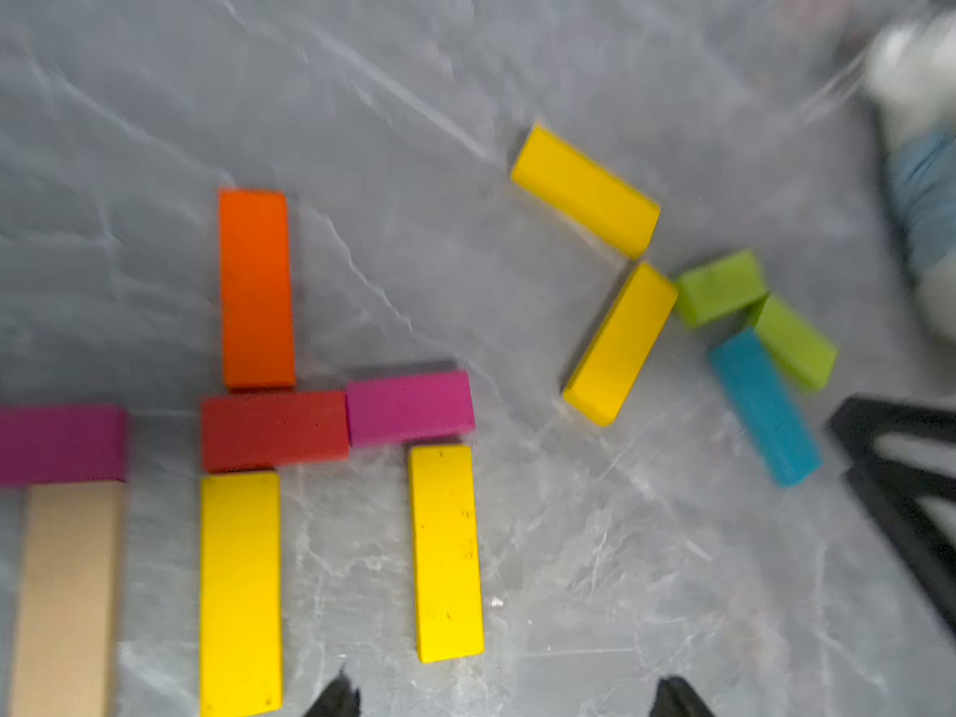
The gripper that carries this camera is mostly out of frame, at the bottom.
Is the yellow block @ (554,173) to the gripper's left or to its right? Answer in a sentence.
Relative to the end effector, the yellow block @ (554,173) falls on the right.
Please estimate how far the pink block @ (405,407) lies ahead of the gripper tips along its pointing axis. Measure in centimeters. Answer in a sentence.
The approach depth from the fingertips to the pink block @ (405,407) is about 16.7 centimeters.
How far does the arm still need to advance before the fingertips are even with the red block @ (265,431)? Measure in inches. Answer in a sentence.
Along the tool axis, the red block @ (265,431) sits beyond the tool tip by 5.6 inches.
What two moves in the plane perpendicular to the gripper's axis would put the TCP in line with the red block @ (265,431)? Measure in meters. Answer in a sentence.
The sideways and vertical offset from the gripper's axis to the red block @ (265,431) is 0.110 meters left and 0.030 meters down.
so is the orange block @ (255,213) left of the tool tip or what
Yes
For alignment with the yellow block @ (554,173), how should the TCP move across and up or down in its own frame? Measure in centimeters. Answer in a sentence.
The alignment correction needed for the yellow block @ (554,173) in gripper coordinates is 2.2 centimeters right and 5.7 centimeters up.
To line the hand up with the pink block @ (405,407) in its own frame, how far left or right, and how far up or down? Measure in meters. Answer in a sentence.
The alignment correction needed for the pink block @ (405,407) in the end effector's frame is 0.053 meters left and 0.032 meters down.
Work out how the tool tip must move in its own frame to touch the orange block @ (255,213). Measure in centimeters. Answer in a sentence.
In gripper coordinates, the offset from the fingertips to the orange block @ (255,213) is 12.2 centimeters left, 4.7 centimeters up and 20.1 centimeters forward.
